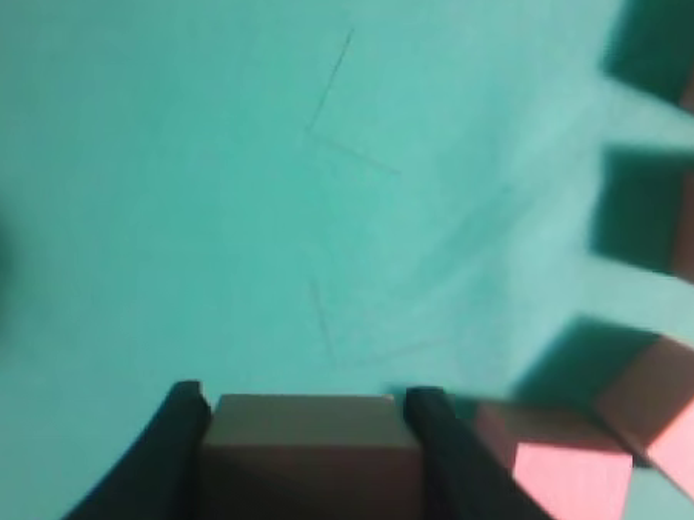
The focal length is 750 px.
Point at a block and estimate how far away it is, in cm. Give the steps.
Pixel: (308, 500)
Edge pixels: (194, 504), (423, 504)
Apparent size = 423 − 194 = 229 px
Real size ≈ 2.8 cm
Depth = focal length × real size / apparent size = 750 × 2.8 / 229 = 9.2 cm
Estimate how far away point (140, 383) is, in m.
0.207
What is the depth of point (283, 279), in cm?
20.6
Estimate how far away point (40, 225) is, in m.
0.201
